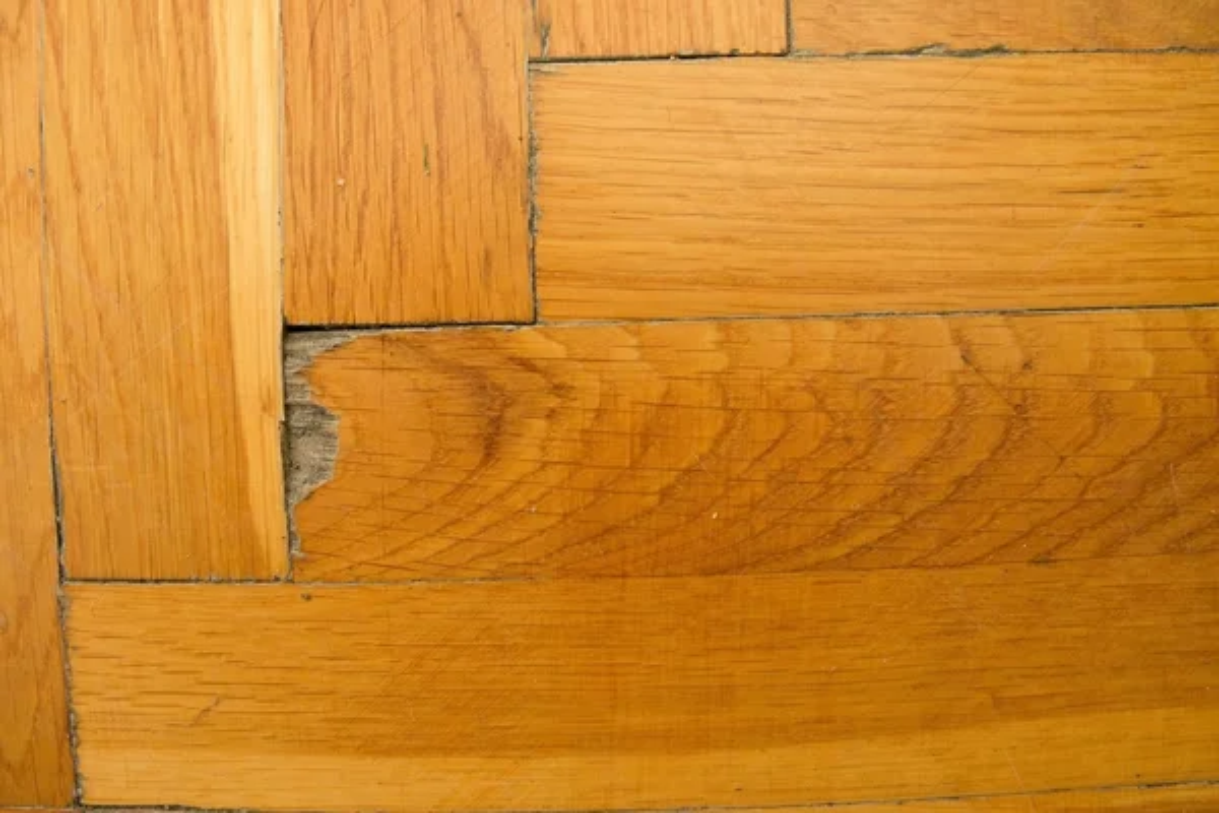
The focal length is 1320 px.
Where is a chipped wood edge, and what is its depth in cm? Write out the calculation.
Location: (307, 425)
Edge pixels: (299, 555), (313, 334)
Apparent span = √((313 - 299)² + (555 - 334)²) = 221 px
True span ≈ 5.2 cm
Depth = focal length · true span / apparent span = 1320 · 5.2 / 221 = 31.1 cm
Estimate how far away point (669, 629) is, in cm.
31.1
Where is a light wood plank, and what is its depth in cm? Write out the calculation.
Location: (764, 450)
Edge pixels: (301, 507), (1211, 433)
Apparent span = √((1211 - 301)² + (507 - 433)²) = 913 px
True span ≈ 21.5 cm
Depth = focal length · true span / apparent span = 1320 · 21.5 / 913 = 31.1 cm
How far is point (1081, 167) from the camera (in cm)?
31.0
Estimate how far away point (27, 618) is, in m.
0.31
